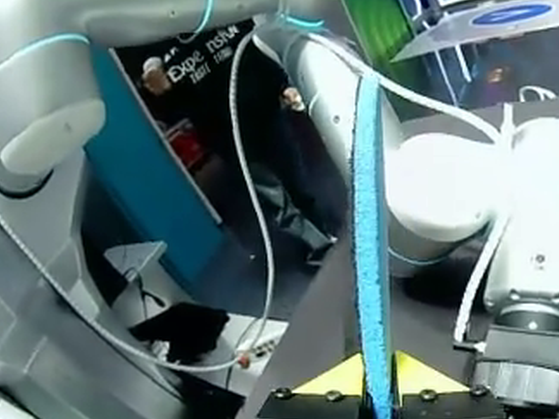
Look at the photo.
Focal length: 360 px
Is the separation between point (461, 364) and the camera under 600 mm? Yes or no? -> yes
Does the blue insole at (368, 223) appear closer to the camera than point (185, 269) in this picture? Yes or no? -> yes
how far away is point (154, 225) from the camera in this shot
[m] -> Around 2.504 m.
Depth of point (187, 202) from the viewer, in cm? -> Depth: 278.5 cm.
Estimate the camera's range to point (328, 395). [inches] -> 3.4 in or so.
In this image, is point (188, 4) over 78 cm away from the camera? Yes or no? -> no
